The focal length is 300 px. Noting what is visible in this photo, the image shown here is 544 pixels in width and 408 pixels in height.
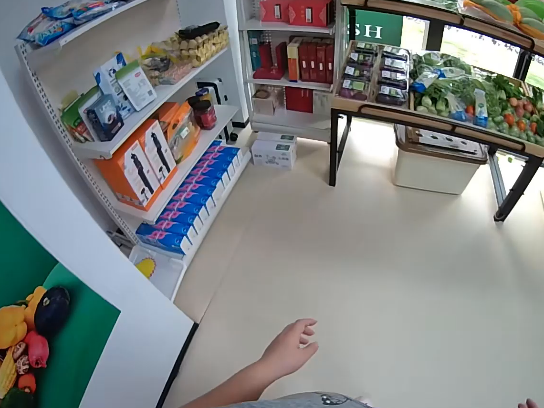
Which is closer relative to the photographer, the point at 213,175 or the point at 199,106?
the point at 199,106

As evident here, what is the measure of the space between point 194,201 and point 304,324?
116.0cm

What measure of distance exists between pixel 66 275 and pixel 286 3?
1.738 m

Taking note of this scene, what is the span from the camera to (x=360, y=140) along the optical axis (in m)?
2.026

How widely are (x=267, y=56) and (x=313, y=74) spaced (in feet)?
1.353

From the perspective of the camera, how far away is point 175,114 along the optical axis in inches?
52.62

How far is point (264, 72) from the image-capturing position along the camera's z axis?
6.375 ft

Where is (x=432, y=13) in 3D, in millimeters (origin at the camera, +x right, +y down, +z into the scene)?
(746, -915, 1028)

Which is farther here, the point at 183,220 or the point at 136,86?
the point at 183,220

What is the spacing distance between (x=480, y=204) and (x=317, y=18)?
1.522 m

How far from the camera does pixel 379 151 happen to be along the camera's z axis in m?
1.943

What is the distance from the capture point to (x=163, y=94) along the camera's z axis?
3.552ft

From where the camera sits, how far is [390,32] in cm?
167.9

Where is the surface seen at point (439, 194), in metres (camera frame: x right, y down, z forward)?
(1.034, -0.056, 1.615)

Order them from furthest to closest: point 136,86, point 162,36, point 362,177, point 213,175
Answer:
point 362,177 → point 213,175 → point 162,36 → point 136,86

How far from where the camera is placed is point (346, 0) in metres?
1.155

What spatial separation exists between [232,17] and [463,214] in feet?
6.356

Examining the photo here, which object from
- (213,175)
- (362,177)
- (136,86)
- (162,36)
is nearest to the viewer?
(136,86)

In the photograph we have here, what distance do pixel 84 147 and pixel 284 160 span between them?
1233mm

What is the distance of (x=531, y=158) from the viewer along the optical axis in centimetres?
113.1

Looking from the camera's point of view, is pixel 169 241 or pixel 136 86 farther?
pixel 169 241

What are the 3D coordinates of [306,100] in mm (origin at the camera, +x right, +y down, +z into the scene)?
(240, -743, 2016)

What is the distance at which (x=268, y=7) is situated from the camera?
5.105 feet
